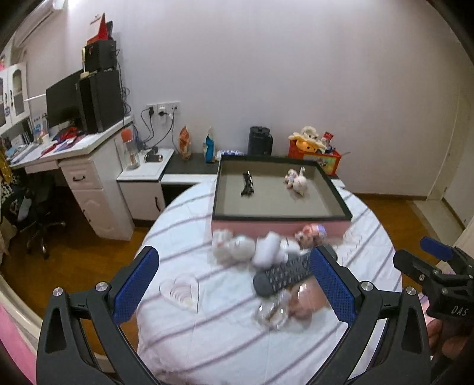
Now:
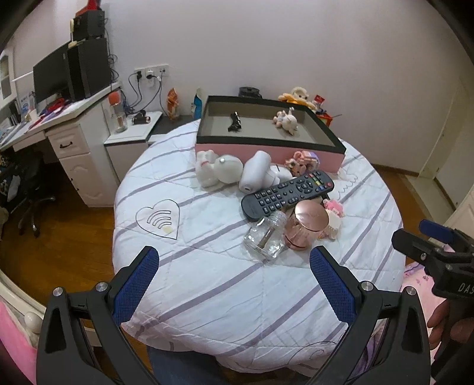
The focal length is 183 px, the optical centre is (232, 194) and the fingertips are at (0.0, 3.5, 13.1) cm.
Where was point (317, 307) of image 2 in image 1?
[310, 363]
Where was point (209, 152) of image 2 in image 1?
[224, 232]
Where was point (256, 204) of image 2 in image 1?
[266, 282]
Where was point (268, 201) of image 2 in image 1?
[276, 279]
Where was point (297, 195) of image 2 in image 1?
[303, 273]
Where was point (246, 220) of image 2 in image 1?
[257, 295]
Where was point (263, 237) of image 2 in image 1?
[270, 311]
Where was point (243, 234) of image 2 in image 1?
[253, 308]
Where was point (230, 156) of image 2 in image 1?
[244, 238]
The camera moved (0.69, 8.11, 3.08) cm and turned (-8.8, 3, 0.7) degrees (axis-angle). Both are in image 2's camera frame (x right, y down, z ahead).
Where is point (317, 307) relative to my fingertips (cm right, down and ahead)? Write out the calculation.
In image 1: (310, 363)
Lens distortion: too large to triangulate
Depth ≈ 16.2 cm
Right of the camera ≈ 9.6 cm
Down from the camera ≈ 12.8 cm
From the fingertips = (right, down, depth) - fingertips = (9.6, 12.8, 16.2) - (0.0, 3.5, 13.1) = (9.6, 9.3, 3.1) cm
Would the fingertips close on that exact spot? no
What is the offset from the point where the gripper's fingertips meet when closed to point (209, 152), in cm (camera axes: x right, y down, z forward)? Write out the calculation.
In image 1: (224, 232)
Lens distortion: small
Corrected for the turn = (224, 232) rotated by (8.8, -3, -0.7) degrees = (215, 204)
Disparity in y = 204 - 152 = 52 px
Pixels from centre = 204 - 194 = 10 px
Depth = (focal length * move down - pixels from centre * move ahead) / disparity = (183 * 8.11 - 10 * 3.08) / 52 = (1484.13 - 30.8) / 52 = 1453.33 / 52 = 27.9 cm
Right of the camera ≈ -3.6 cm
Down from the camera ≈ -6.6 cm
From the fingertips = (right, down, depth) - fingertips = (-3.6, -6.6, 27.9) - (0.0, 3.5, 13.1) = (-3.6, -10.1, 14.8) cm
Would the fingertips close on that exact spot? no
